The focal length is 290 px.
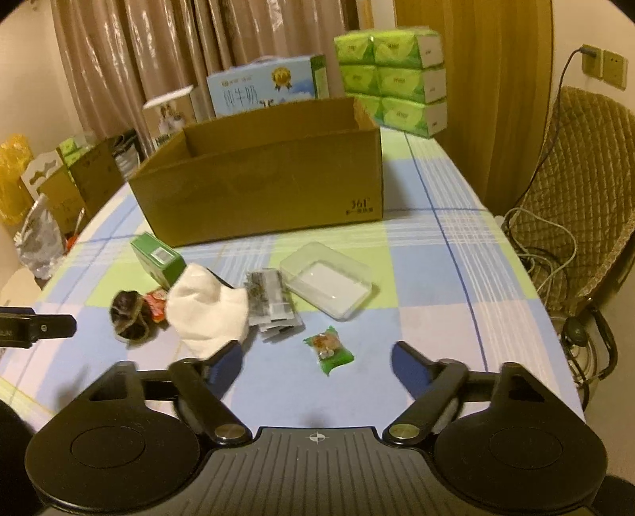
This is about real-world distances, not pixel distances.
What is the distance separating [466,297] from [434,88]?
50.0 centimetres

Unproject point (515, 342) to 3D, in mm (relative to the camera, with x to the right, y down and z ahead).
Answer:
(189, 64, 233)

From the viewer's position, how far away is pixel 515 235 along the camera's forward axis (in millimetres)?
771

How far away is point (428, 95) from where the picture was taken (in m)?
0.52

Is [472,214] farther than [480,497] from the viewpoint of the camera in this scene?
Yes

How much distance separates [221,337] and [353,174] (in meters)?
0.24

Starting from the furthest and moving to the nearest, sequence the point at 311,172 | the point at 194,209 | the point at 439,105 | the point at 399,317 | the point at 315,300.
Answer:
the point at 439,105, the point at 194,209, the point at 311,172, the point at 315,300, the point at 399,317

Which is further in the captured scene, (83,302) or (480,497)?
(83,302)

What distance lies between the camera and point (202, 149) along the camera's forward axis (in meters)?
0.51

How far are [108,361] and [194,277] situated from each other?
15.7cm

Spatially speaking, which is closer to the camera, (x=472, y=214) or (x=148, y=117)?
(x=472, y=214)

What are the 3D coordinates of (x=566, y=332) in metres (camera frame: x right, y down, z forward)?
(0.390, 0.090, 0.338)

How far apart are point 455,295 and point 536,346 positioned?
104mm

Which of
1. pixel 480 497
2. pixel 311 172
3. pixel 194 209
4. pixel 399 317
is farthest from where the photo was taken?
pixel 194 209

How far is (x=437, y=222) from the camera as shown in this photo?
37.9 centimetres

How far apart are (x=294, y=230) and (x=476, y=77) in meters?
0.69

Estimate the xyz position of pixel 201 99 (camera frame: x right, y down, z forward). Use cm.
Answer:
(-30.5, -46.2, 64.4)

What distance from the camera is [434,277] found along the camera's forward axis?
0.31 metres

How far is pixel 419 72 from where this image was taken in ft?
1.58

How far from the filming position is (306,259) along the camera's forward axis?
359 mm

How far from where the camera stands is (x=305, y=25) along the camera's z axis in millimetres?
1105

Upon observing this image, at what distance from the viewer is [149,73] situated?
1186mm

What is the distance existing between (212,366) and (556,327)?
525mm
